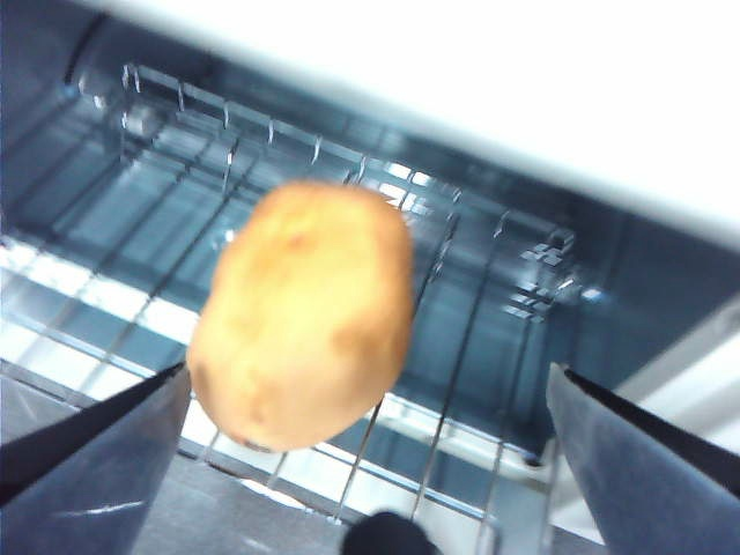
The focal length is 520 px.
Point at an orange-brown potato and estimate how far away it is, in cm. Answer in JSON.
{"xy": [298, 346], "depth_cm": 12.8}
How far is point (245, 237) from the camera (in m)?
0.151
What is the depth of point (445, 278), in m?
0.294
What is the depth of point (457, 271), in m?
0.297
